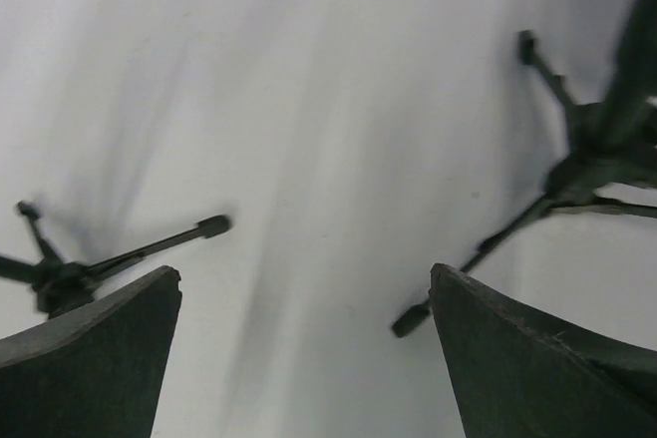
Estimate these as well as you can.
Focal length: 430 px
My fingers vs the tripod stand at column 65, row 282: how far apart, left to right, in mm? 158 to the left
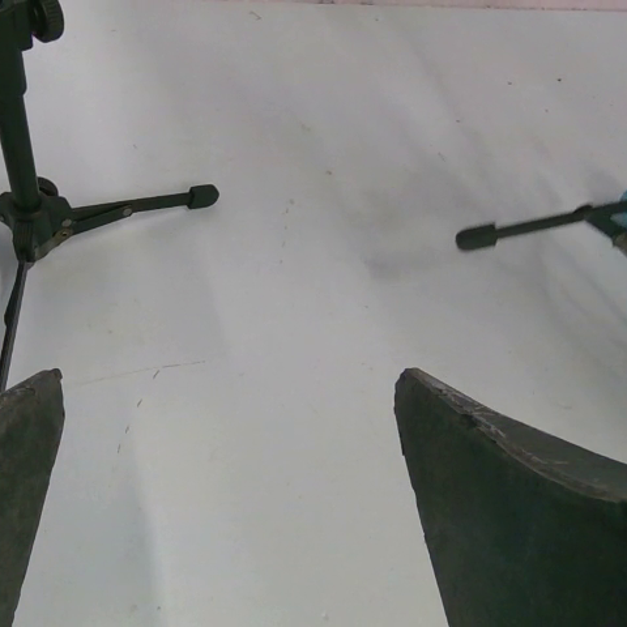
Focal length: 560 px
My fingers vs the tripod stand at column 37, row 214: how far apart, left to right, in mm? 106 to the left
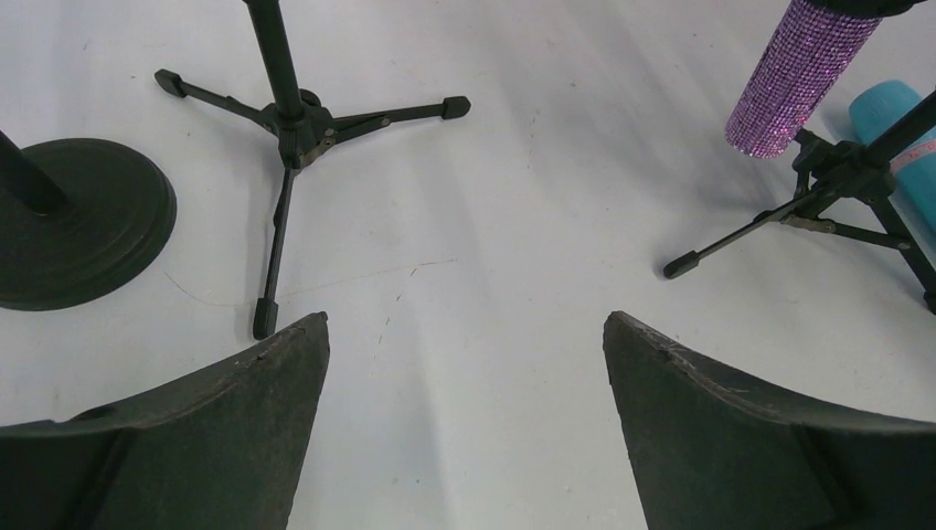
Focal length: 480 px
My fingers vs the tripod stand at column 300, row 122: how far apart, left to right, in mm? 97 to the left
